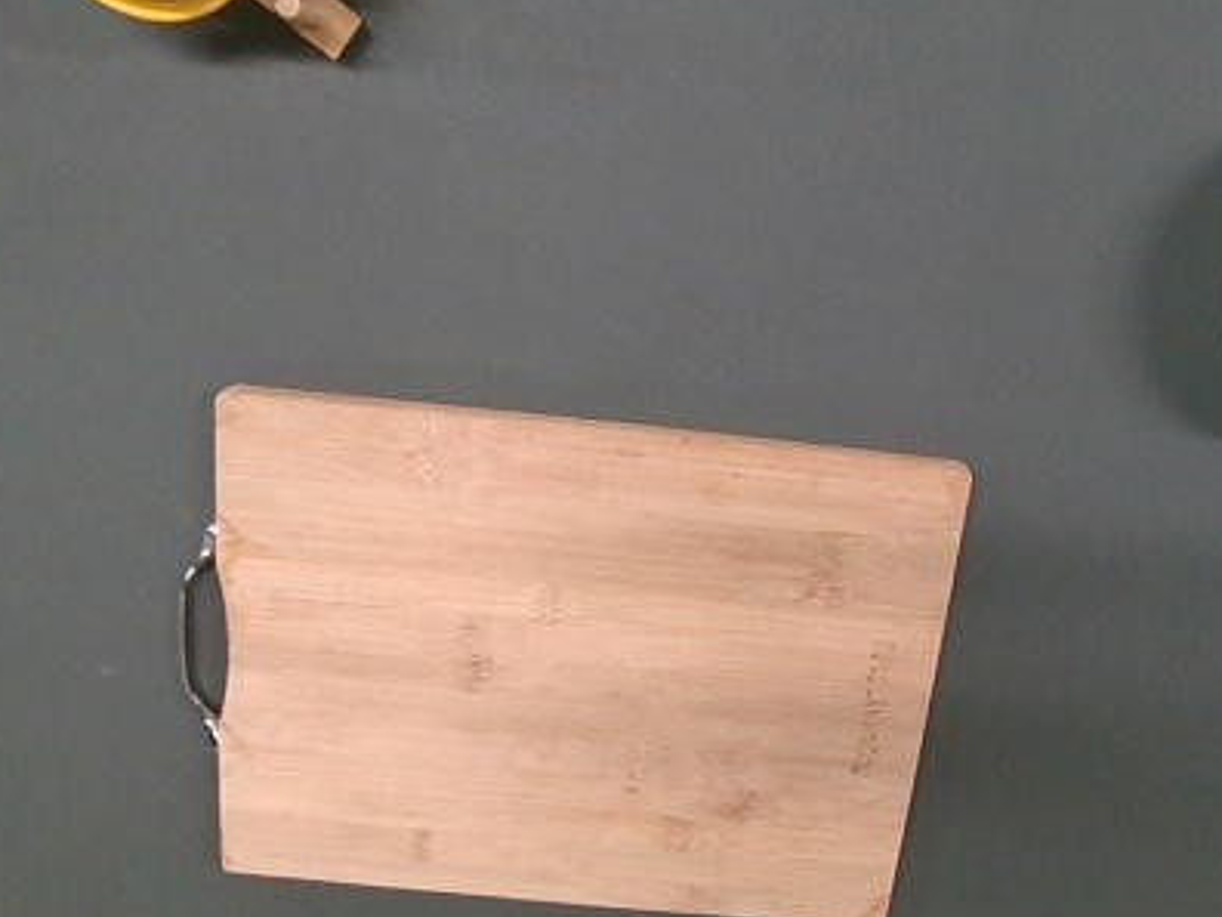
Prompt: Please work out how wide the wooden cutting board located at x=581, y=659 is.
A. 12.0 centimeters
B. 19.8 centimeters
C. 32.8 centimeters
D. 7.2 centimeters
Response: C

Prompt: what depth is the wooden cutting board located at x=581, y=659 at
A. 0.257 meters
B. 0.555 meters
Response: B

